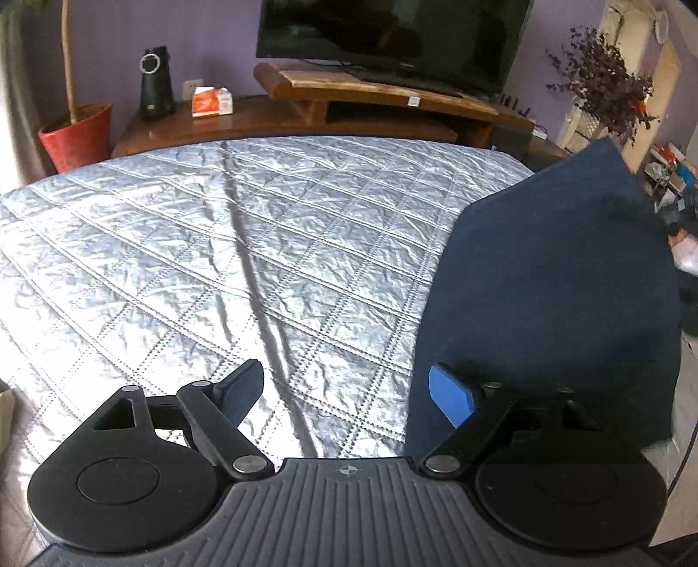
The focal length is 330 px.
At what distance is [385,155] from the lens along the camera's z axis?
0.472 metres

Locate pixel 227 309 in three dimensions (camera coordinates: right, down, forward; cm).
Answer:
(-9.2, 1.3, 23.9)

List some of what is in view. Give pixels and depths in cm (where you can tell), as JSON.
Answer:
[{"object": "navy garment", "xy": [558, 284]}, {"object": "orange-and-white box", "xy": [211, 100], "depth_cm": 82.1}, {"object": "wooden TV stand", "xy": [349, 109], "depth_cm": 97.6}, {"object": "red plant pot", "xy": [78, 135]}, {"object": "silver quilted bedspread", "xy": [196, 244], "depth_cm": 28.0}, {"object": "black TV", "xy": [392, 34], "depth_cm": 84.9}]

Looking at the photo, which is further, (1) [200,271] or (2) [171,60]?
(2) [171,60]

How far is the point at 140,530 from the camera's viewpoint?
0.115 ft

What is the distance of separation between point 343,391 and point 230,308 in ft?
0.345

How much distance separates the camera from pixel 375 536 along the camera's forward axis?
1.63 inches

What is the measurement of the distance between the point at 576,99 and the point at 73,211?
2436 millimetres

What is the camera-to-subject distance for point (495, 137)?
114.7 centimetres

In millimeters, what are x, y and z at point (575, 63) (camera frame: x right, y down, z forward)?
(1378, -1390, 1236)

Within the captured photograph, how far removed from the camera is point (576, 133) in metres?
1.498

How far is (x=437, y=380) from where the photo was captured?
4.96 inches

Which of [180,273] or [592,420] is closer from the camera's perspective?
[592,420]

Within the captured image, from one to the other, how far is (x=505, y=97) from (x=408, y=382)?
6.091ft

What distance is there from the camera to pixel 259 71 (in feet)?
3.085

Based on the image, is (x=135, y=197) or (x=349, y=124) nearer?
(x=135, y=197)

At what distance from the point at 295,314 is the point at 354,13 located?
1030 millimetres

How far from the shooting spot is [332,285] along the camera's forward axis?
0.275m
